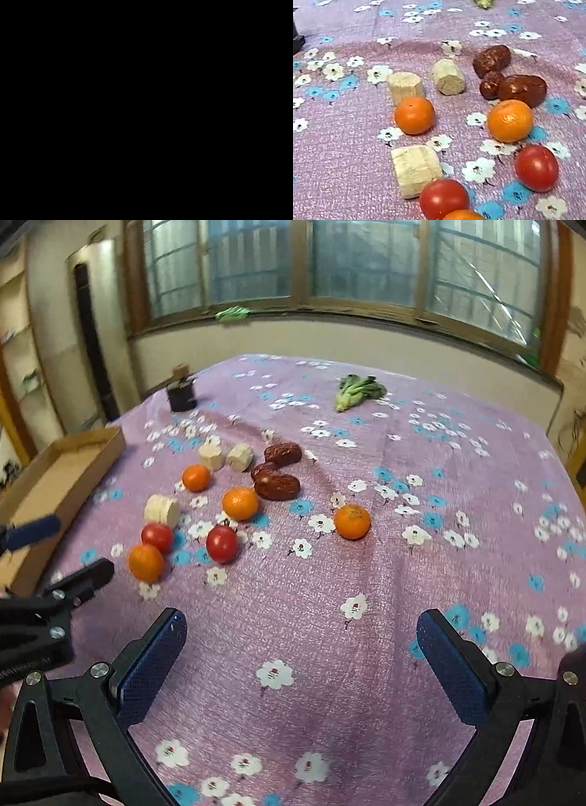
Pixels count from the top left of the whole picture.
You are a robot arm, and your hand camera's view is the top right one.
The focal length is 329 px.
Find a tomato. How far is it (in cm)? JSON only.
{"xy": [444, 200], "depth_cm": 19.7}
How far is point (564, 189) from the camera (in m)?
0.219
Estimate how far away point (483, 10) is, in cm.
45.7
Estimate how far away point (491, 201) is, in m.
0.220
